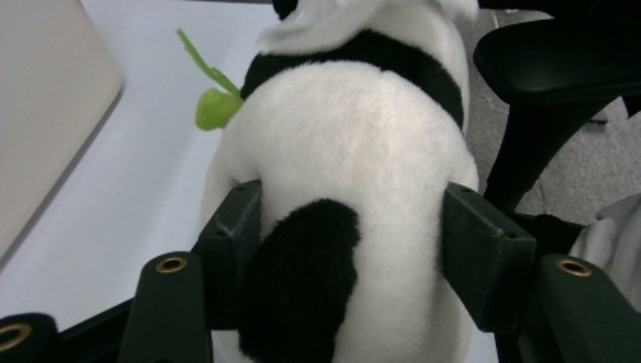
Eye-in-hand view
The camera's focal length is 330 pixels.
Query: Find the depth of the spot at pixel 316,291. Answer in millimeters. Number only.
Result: 78
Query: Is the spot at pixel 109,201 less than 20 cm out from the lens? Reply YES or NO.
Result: NO.
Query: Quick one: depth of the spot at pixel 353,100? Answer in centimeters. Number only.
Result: 8.7
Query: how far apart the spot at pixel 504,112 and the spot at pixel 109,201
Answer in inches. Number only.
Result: 52.8
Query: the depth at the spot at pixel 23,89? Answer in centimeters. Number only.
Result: 21.1
